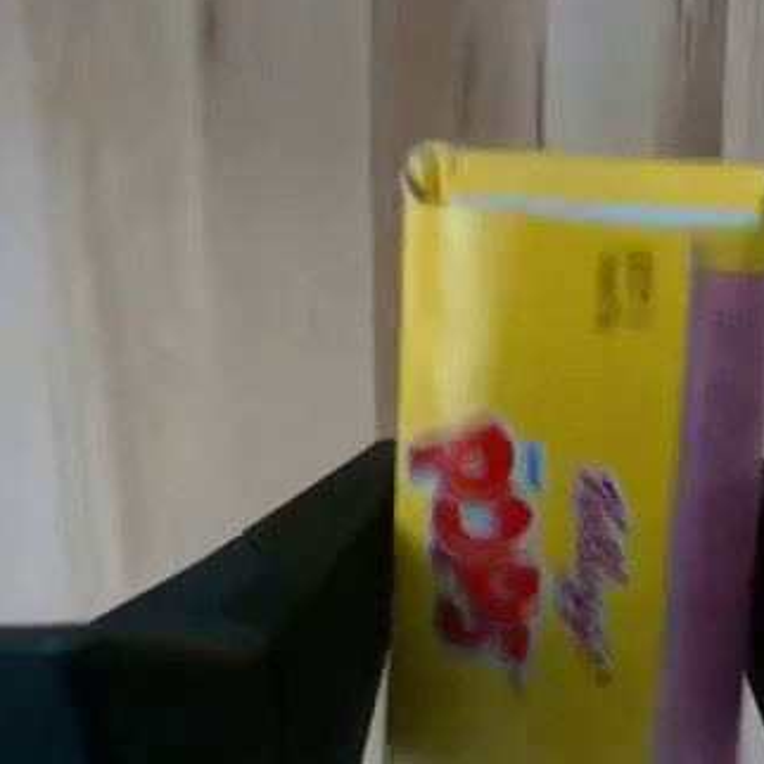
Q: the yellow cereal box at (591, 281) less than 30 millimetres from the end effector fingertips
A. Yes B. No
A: B. No
